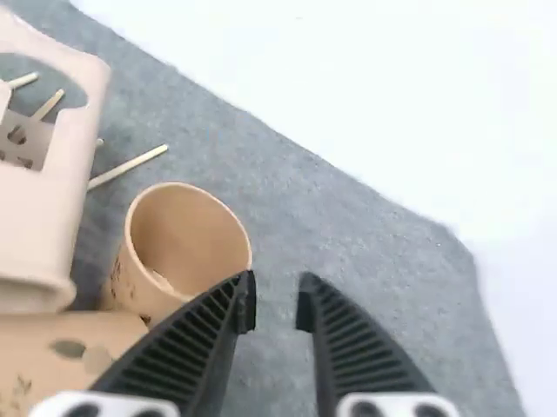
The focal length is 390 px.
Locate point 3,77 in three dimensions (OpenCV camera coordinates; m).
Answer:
(-0.223, -0.104, 0.308)

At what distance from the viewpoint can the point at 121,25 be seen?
42.4cm

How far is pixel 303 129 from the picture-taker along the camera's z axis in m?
0.510

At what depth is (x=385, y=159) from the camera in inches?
21.34

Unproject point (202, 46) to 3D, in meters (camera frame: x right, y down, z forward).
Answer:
(-0.094, -0.181, 0.438)

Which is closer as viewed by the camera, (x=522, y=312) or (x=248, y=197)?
(x=248, y=197)

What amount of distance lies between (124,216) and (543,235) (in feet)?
1.748

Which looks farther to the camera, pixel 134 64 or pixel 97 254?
pixel 134 64

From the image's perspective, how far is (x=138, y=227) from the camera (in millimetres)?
229

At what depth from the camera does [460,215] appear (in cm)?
61.6

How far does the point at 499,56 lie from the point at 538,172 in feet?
0.645

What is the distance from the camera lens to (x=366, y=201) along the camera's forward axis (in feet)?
1.741

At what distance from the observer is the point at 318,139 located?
52.0 cm

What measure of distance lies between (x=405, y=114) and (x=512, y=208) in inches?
9.48

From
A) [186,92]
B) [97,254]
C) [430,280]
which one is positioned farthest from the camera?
[430,280]

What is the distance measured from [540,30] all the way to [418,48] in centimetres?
12.9

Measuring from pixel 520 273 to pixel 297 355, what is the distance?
1.277 feet

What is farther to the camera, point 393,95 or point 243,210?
point 393,95

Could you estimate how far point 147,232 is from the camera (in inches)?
9.61

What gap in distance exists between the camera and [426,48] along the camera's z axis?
43.5cm

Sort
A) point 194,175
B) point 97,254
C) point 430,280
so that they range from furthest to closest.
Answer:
point 430,280
point 194,175
point 97,254

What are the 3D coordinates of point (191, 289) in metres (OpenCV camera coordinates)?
(-0.065, 0.055, 0.267)

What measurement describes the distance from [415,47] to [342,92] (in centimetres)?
9.3
